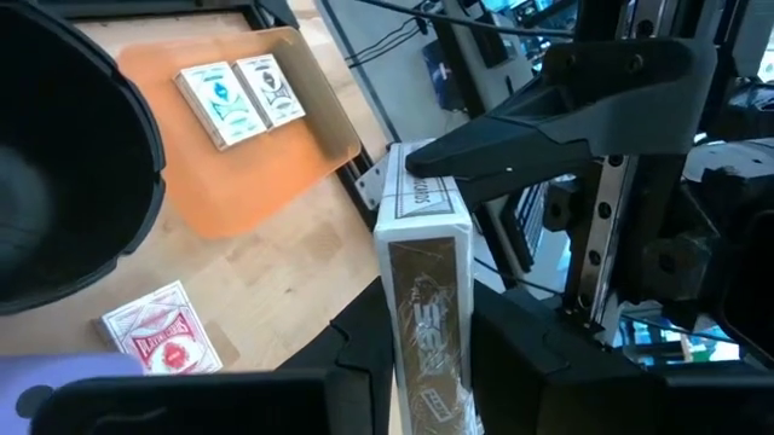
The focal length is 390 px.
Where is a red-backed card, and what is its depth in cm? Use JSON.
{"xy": [154, 330], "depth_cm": 32.9}
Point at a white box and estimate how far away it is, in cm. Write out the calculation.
Position in the image: (423, 233)
Endpoints: (384, 289), (471, 287)
Apparent size = √((471 - 384)² + (289 - 287)²) = 87 px
Real size ≈ 1.9 cm
Depth = focal length × real size / apparent size = 390 × 1.9 / 87 = 8.5 cm
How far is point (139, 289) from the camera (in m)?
0.344
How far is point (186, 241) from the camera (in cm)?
38.8
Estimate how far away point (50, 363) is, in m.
0.228
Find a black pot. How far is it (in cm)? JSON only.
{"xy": [81, 152], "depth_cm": 28.1}
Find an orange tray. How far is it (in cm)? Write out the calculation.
Position in the image: (232, 185)
Endpoints: (214, 36), (278, 208)
Apparent size = √((278 - 214)² + (208 - 36)²) = 184 px
Real size ≈ 20.8 cm
Depth = focal length × real size / apparent size = 390 × 20.8 / 184 = 44.1 cm
